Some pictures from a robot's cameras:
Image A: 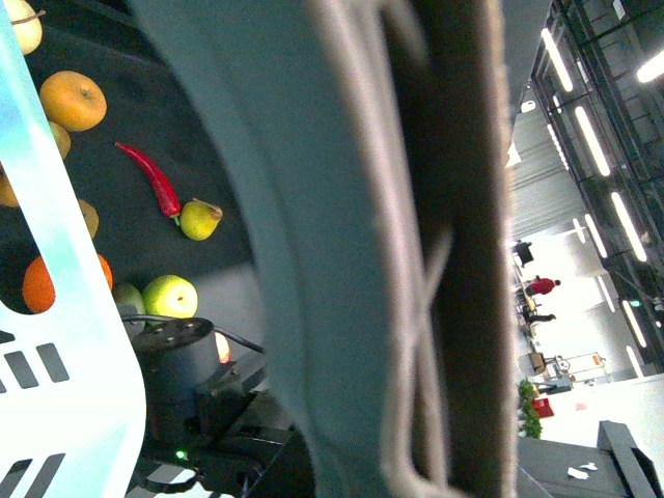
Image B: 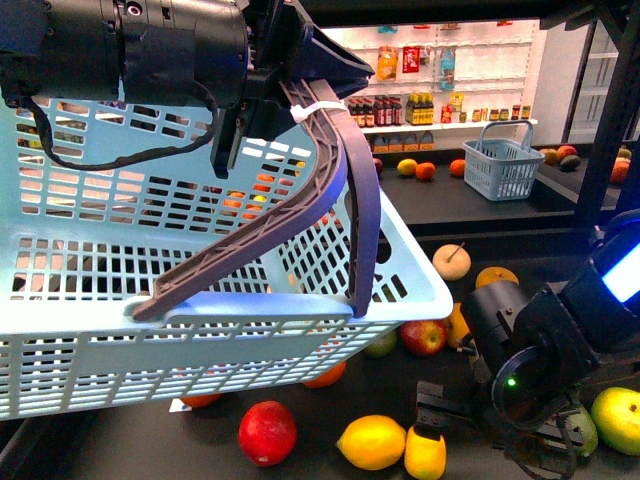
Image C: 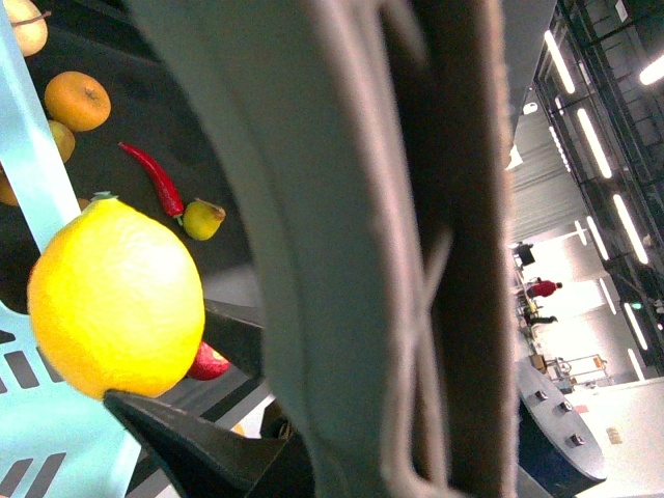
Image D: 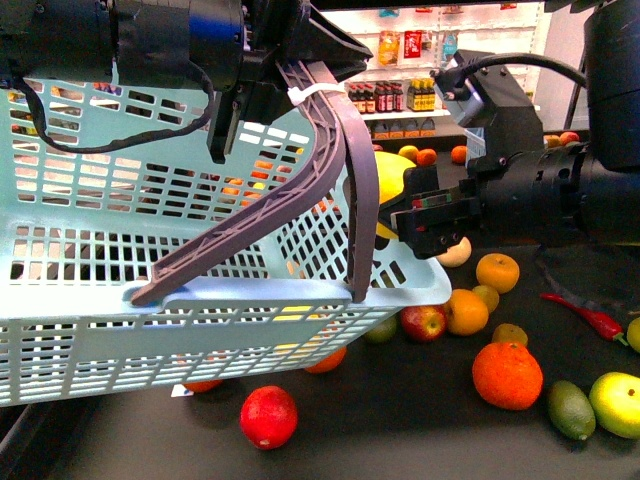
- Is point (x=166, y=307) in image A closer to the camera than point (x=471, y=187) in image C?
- No.
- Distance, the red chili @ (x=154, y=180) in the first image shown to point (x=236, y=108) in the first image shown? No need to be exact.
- ~72 cm.
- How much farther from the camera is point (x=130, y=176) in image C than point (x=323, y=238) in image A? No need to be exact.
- 62 cm.
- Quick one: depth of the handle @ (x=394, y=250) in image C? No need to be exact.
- ~6 cm.
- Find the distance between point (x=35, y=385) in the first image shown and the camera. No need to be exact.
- ~21 cm.
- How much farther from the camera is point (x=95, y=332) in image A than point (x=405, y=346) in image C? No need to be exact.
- 14 cm.
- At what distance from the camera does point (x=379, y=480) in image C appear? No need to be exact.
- ~7 cm.
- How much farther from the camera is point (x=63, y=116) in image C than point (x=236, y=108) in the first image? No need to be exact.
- 51 cm.
